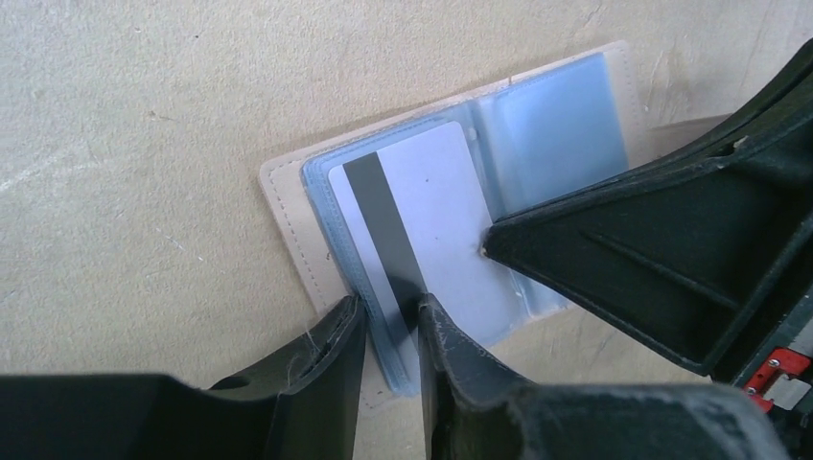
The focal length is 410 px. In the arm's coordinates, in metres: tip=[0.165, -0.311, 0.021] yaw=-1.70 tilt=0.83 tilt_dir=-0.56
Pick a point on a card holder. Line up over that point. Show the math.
Card holder: at (288, 216)
Spot straight below the gripper: (386, 300)
Gap right in the picture ≈ -0.033 m
Gap up in the picture ≈ 0.032 m
Picture right, in the arm's axes = (cos(yaw), sin(yaw)) = (cos(-1.70), sin(-1.70)) = (-0.129, -0.992)
Picture up, in the arm's axes = (-sin(yaw), cos(yaw)) = (0.992, -0.129)
Move = gap right × picture right + gap up × picture up = -0.033 × (-0.129, -0.992) + 0.032 × (0.992, -0.129) = (0.036, 0.029) m
Goal = tip + move = (0.165, -0.311) + (0.036, 0.029) = (0.201, -0.282) m
Length of the move = √(0.036² + 0.029²) = 0.046 m
Lined up before the move (within 0.02 m)? 0.046 ≥ 0.02, so no
